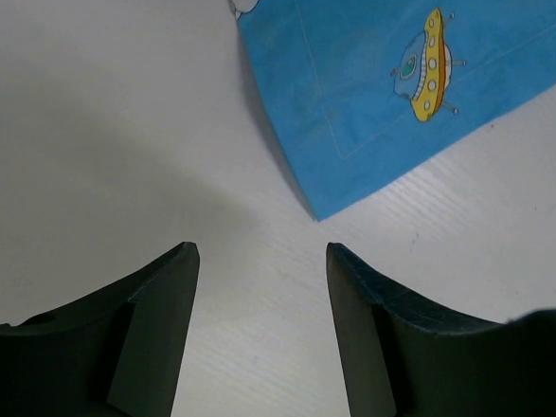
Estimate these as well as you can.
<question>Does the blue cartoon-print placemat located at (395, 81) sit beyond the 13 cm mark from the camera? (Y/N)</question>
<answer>Y</answer>
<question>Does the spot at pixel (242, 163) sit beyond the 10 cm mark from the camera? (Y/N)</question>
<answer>Y</answer>
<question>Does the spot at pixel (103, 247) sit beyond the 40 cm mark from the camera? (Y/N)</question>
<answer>N</answer>
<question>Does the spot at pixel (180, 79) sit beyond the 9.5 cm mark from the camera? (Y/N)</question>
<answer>Y</answer>
